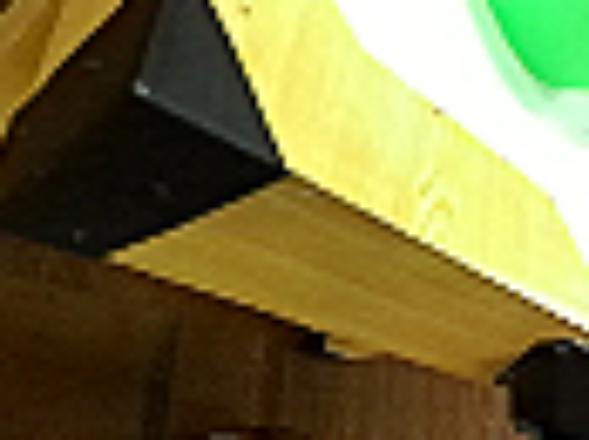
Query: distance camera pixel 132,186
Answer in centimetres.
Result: Approx. 20.8 cm
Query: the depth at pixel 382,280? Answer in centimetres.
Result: Approx. 26.6 cm
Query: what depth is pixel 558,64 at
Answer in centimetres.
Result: Approx. 32.5 cm
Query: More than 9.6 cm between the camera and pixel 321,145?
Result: Yep
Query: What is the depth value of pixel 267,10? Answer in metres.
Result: Approx. 0.200 m
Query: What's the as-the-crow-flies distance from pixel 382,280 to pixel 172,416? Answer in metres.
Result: Approx. 0.821 m
